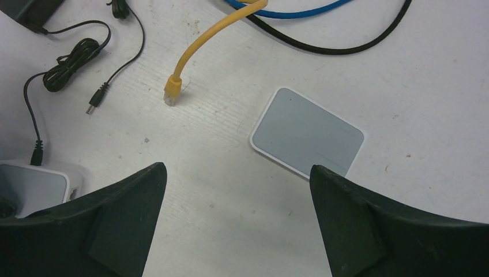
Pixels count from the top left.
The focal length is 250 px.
Q1. Please say if the black adapter is on the left or right of the tool.
A1. Looks like left.

Q2. How far to the left or right of where the gripper is pointing is the thin black plug near 97,97?
A2. Around 14.0 cm left.

Q3. Tool tip moves 30 cm along its heading. Still short of the black adapter afterwards? Answer yes or no.
A3. No.

